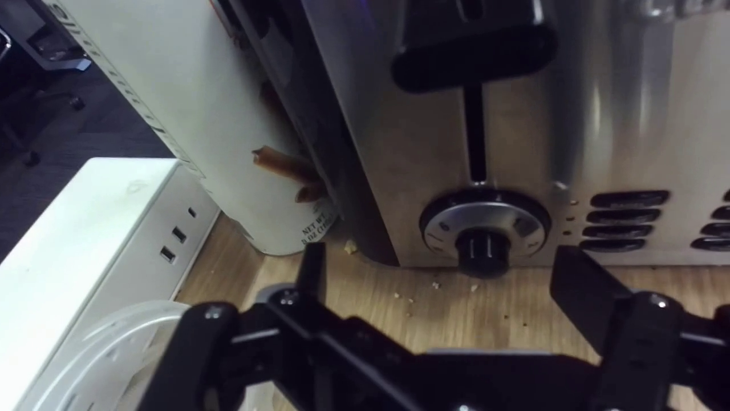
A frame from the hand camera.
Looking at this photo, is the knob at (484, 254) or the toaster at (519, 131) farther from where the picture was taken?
knob

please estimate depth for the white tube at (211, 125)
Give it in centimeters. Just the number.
17.2

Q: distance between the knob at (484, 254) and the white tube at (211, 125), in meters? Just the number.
0.121

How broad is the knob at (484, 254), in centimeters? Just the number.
2.0

